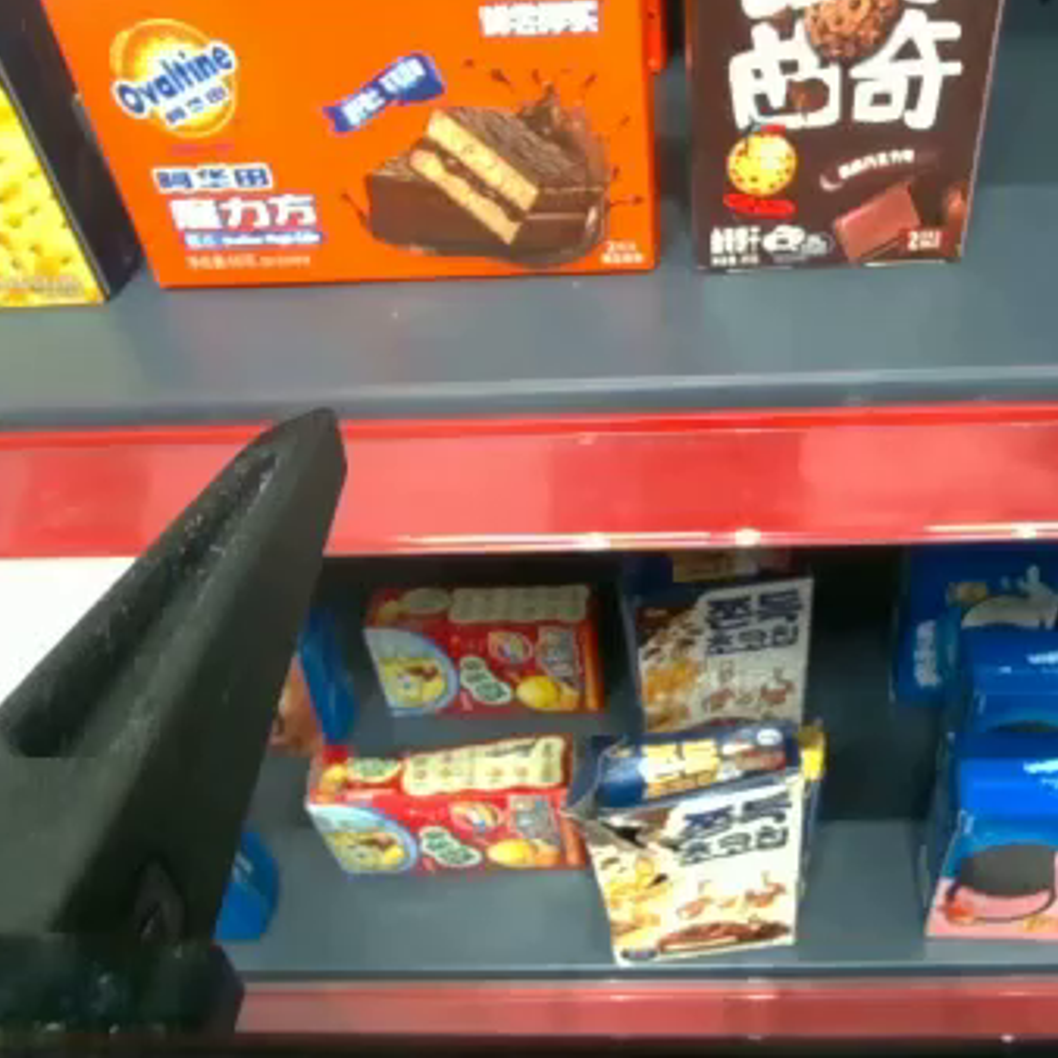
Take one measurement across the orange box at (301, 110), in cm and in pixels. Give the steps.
True span ≈ 17.2 cm
Endpoints: (90, 118), (650, 97)
Span in the image = sqrt((650 - 90)^2 + (118 - 97)^2) = 560 px
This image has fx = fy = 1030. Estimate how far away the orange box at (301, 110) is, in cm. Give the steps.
Distance = focal length * true span / span in the image = 1030 * 17.2 / 560 = 31.6 cm
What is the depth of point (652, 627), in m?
0.557
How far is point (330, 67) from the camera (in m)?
0.304
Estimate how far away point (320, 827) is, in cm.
61.4
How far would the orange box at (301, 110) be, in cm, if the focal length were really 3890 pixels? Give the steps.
Distance = focal length * true span / span in the image = 3890 * 17.2 / 560 = 119.5 cm
